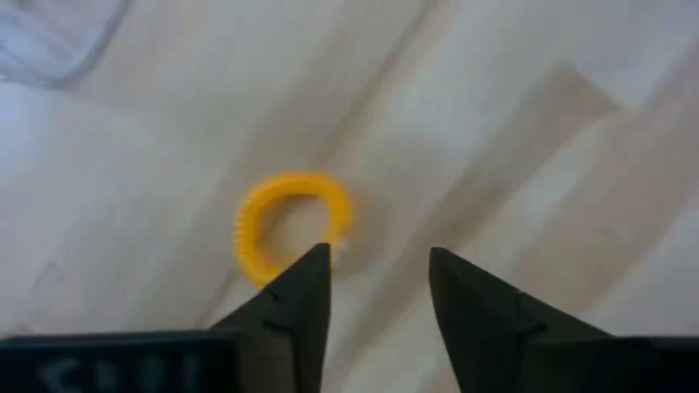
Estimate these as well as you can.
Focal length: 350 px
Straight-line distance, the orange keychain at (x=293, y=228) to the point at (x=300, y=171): 2.6 cm.
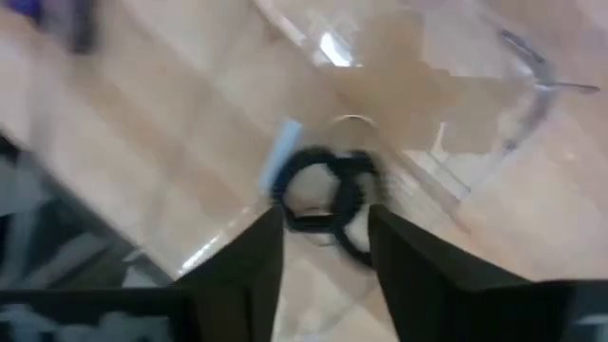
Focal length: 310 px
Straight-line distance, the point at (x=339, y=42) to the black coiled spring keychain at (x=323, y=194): 7.5 cm.
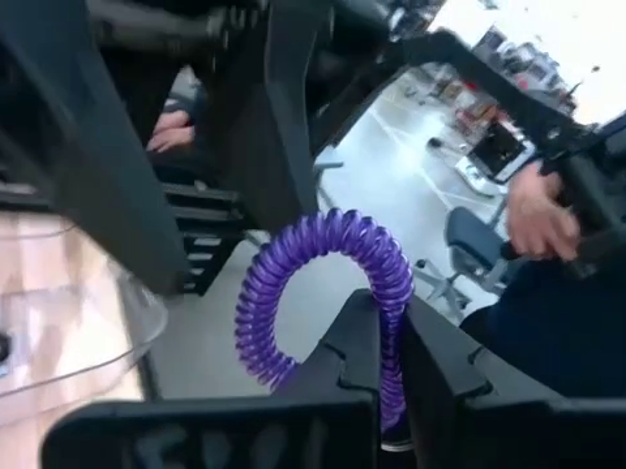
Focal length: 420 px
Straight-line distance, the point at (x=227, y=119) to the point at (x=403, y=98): 533.1 cm.
